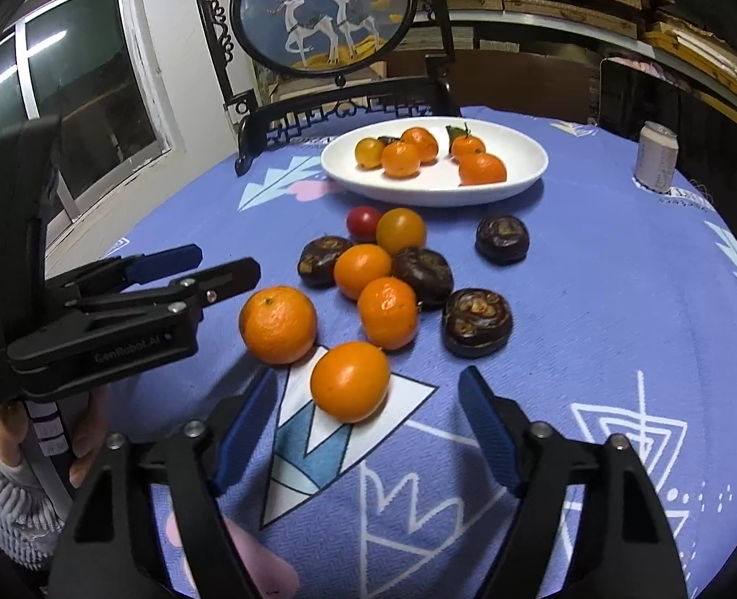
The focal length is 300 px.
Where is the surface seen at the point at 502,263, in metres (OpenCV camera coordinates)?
(0.097, -0.025, 0.199)

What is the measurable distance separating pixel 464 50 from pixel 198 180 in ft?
3.428

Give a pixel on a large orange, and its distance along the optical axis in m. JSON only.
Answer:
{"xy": [277, 324], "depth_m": 0.148}

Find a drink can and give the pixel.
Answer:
(657, 156)

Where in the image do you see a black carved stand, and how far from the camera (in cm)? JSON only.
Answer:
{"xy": [338, 98], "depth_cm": 42.1}

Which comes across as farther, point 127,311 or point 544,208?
point 544,208

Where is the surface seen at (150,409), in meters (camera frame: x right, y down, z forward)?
(-0.149, 0.077, 0.154)

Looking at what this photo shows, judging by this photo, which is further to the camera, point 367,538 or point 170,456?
point 367,538

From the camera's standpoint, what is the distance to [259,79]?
118.6 cm

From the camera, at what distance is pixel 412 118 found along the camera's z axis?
38.0cm

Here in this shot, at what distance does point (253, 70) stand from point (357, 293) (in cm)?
163.1

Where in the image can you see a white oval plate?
(527, 176)

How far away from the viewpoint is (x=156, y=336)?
8.8cm

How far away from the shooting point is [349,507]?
0.109 m

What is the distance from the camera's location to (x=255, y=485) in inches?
4.69

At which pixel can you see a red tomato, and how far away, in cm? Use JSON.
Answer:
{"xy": [361, 220], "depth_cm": 22.3}

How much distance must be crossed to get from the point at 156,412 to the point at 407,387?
16.5cm

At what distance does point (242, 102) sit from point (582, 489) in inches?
24.49

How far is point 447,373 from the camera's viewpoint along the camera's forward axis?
15.1 centimetres

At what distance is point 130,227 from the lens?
3.097ft

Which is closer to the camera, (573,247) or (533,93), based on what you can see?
(573,247)

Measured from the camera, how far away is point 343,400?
0.126 metres
